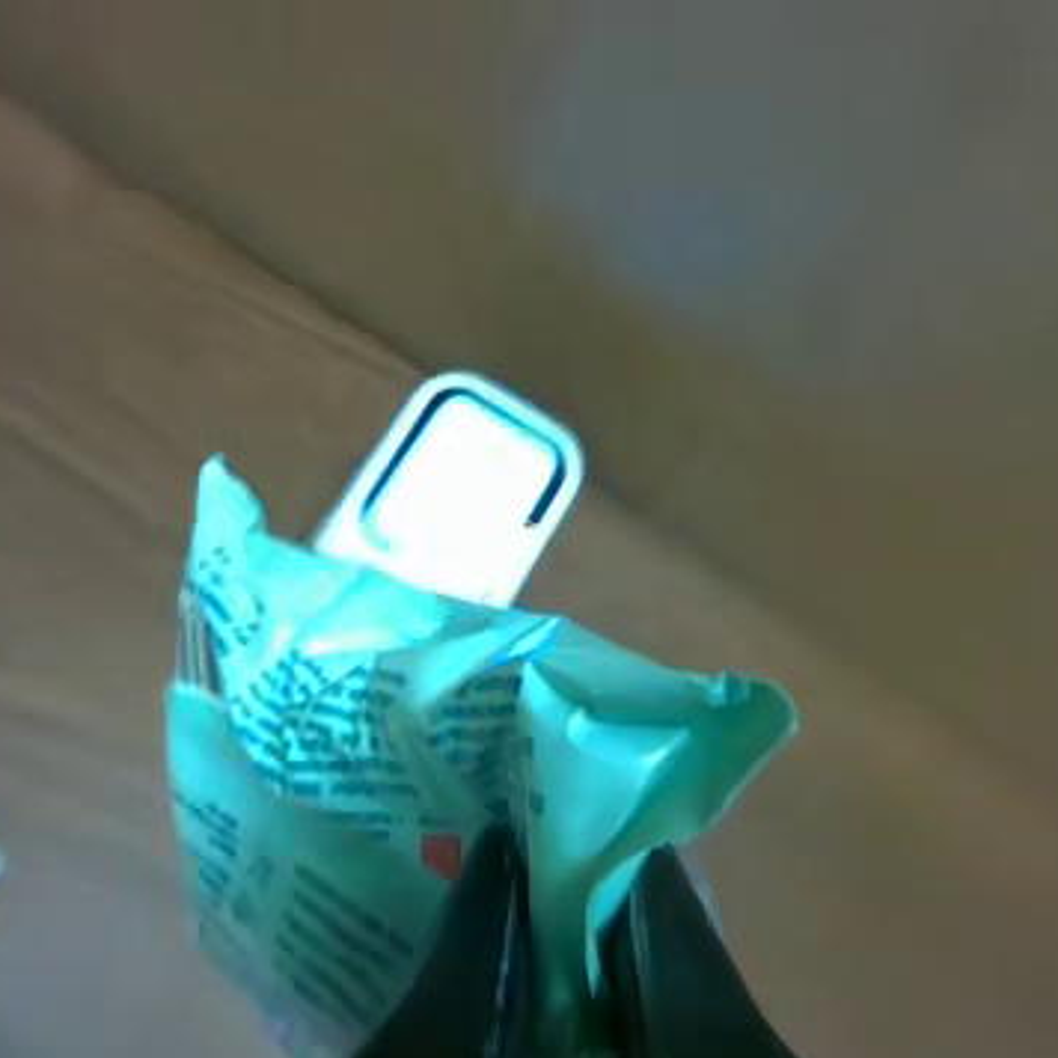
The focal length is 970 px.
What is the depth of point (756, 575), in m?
0.566
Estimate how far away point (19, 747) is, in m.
0.408
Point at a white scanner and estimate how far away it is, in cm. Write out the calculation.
Location: (462, 474)
Opposite edges: (375, 445), (543, 552)
Size in pixels = √((543 - 375)² + (552 - 445)²) = 199 px
Actual size ≈ 9.2 cm
Depth = focal length · actual size / size in pixels = 970 · 9.2 / 199 = 44.8 cm
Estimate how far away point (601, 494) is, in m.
0.560
